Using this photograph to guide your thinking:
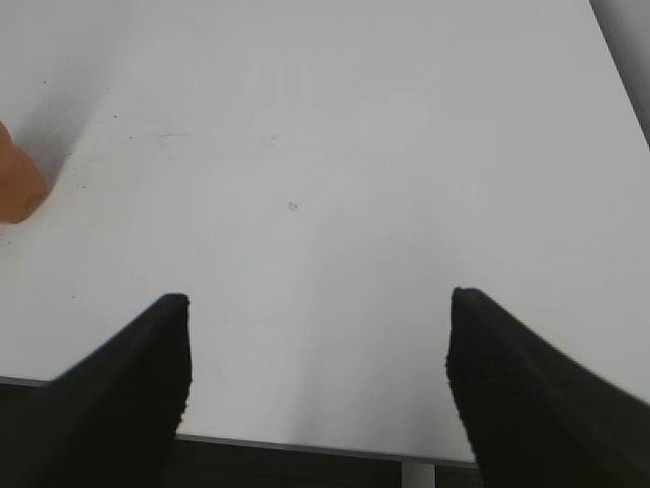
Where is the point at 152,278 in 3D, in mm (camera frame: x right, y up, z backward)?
(-132, -40, -379)

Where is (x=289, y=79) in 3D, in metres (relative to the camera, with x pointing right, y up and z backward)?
(-0.039, 0.150, -0.516)

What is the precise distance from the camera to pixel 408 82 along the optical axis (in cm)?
51.4

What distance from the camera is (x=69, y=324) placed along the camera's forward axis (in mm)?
357

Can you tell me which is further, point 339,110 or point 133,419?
point 339,110

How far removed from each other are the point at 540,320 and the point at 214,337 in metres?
0.232

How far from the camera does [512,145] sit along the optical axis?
1.512 ft

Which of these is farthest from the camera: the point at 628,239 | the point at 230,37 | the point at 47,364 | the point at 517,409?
the point at 230,37

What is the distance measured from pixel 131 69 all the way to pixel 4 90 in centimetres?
12.4

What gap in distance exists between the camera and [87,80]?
51.6cm

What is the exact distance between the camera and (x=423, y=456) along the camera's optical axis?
0.308 metres

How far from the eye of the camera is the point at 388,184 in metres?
0.433

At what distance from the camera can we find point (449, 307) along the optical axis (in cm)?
36.4

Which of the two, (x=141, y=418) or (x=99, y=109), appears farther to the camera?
(x=99, y=109)

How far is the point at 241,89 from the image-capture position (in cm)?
50.8

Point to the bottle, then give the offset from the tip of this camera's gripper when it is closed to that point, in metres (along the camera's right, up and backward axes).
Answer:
(18,184), offset (-0.239, 0.057, -0.270)

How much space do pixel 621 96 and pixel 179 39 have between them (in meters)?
0.469

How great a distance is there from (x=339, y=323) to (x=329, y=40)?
0.342 meters
